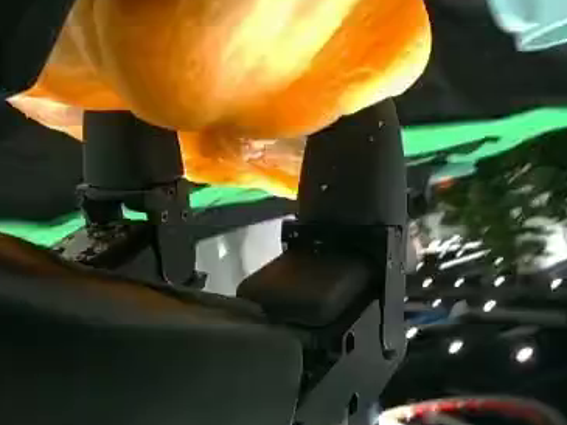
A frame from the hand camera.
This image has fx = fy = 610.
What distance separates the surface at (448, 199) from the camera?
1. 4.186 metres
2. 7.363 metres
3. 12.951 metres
1. 4.186 metres
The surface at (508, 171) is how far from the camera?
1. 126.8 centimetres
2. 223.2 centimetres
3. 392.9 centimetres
3. 392.9 centimetres
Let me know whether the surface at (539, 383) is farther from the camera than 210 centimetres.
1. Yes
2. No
1. Yes
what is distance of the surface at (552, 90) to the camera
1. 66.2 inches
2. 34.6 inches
2. 34.6 inches
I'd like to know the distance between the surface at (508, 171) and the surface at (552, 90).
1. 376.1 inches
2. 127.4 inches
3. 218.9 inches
2. 127.4 inches
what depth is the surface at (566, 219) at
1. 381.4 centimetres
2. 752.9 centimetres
1. 381.4 centimetres
